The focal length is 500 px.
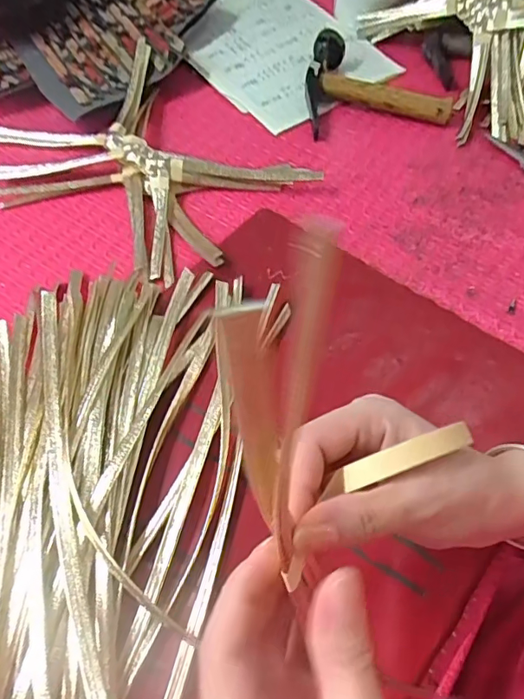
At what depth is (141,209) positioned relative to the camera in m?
0.494

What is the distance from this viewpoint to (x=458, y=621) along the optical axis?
0.891 ft

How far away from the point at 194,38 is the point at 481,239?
0.390 meters

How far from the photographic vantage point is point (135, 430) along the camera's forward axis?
0.329 meters

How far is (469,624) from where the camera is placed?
27.3cm

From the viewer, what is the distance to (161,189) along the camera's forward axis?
50.0 cm

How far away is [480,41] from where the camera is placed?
0.579 metres

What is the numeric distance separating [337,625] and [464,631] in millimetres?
199

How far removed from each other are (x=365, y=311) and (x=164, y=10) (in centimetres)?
44.5

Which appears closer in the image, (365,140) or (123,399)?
(123,399)

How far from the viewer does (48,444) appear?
1.028 feet

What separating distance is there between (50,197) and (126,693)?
1.412 feet

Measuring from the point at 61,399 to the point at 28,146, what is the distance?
1.089 ft

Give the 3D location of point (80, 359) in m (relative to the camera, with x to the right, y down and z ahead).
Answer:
(-0.125, 0.011, 0.362)

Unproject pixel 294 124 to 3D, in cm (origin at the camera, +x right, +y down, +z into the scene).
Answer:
(3.7, -22.6, 58.2)

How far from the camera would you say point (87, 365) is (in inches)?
14.17

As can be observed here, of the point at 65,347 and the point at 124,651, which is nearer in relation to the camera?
the point at 124,651

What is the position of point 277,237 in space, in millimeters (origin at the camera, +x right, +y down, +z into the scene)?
(15, -88, 453)

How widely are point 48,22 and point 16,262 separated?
28.0 cm

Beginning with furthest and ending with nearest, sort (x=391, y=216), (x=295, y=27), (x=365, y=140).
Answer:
(x=295, y=27) > (x=365, y=140) > (x=391, y=216)

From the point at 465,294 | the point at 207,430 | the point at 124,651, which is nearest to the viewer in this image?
the point at 124,651

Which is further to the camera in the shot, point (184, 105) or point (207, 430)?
point (184, 105)

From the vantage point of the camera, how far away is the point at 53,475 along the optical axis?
297 mm
